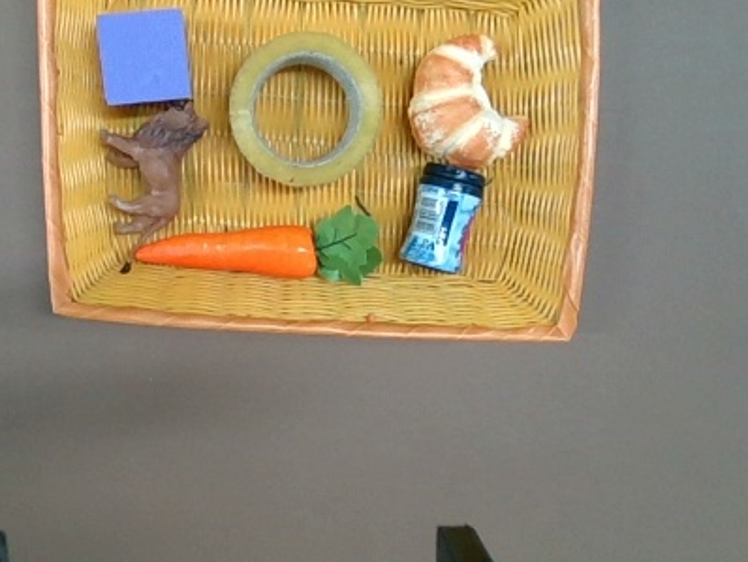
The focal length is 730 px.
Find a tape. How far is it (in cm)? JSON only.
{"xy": [309, 47], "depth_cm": 52.9}
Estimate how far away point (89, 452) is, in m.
0.607
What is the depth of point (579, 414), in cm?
61.6
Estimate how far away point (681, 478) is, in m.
0.627
